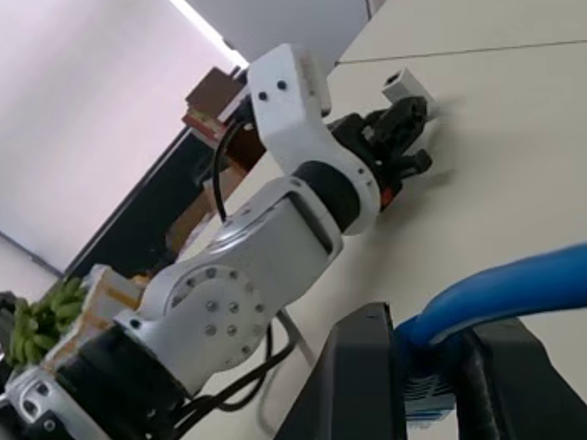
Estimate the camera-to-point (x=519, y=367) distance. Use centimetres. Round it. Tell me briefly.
It's roughly 7 cm from the lens.
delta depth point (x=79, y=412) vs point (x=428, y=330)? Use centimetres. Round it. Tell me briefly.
The gap is 23 cm.
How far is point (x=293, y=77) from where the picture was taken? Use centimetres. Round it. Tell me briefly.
Around 39 cm.
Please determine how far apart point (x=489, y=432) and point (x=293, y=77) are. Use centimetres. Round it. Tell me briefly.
Around 34 cm.
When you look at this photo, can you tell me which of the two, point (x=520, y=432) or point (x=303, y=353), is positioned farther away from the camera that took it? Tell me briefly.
Point (x=303, y=353) lies farther out.
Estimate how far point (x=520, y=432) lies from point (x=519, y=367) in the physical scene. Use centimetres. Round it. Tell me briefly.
Approximately 1 cm.
